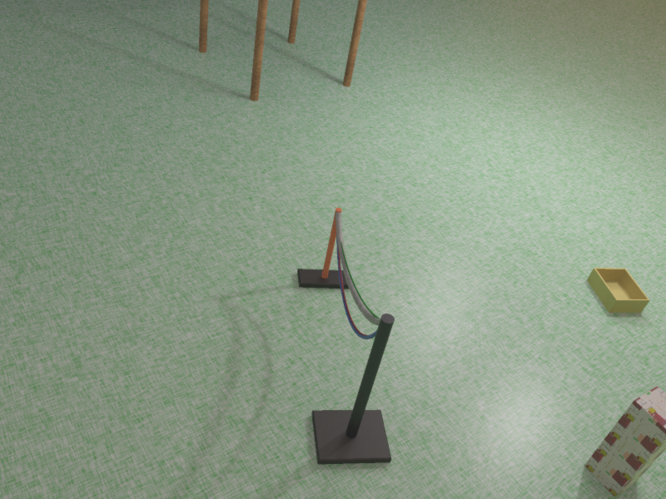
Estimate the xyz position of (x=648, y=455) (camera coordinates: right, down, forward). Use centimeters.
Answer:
(52.5, 34.2, 104.1)

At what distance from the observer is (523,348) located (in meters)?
1.375

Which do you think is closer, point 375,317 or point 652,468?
point 375,317

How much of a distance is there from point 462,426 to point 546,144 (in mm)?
1294

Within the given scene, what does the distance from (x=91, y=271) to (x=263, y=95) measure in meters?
0.983

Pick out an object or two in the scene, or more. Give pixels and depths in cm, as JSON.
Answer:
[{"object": "tray", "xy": [618, 290], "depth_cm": 158.7}, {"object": "box", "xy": [632, 443], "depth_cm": 106.4}]

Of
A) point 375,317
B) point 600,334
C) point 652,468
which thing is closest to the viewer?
point 375,317

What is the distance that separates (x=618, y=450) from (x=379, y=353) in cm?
48.2

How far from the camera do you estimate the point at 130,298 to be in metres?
1.298

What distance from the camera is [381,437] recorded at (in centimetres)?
112.1

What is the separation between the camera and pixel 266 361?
123.0 centimetres

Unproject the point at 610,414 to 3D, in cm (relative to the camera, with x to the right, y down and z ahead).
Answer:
(56.3, 33.5, 127.1)

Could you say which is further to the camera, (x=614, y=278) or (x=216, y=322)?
(x=614, y=278)

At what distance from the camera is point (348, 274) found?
46.81 inches

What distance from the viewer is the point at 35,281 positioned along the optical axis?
129.0 centimetres

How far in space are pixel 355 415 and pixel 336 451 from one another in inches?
2.98

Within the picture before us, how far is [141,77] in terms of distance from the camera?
204.4cm

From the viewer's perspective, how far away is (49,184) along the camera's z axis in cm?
154.2
